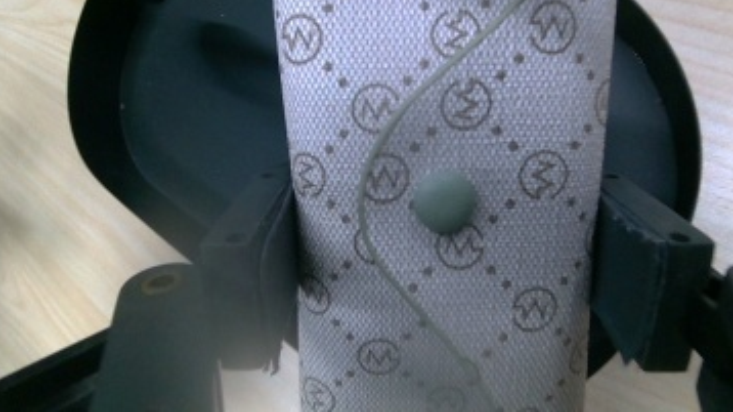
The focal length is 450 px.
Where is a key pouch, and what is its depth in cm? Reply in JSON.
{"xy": [449, 187], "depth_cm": 7.2}
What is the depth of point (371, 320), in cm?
7.9
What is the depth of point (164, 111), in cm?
24.2
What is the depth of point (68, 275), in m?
0.260
